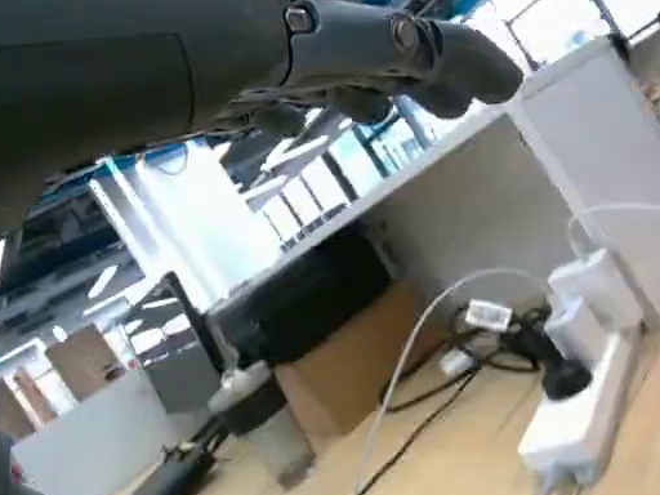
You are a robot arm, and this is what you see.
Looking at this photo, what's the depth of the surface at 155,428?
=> 148 centimeters
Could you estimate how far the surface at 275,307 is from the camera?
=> 75 centimeters
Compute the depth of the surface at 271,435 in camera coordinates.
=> 67 centimeters
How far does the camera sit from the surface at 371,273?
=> 81 centimeters
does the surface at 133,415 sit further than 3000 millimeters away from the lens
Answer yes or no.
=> no
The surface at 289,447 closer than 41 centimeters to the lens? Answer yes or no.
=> no
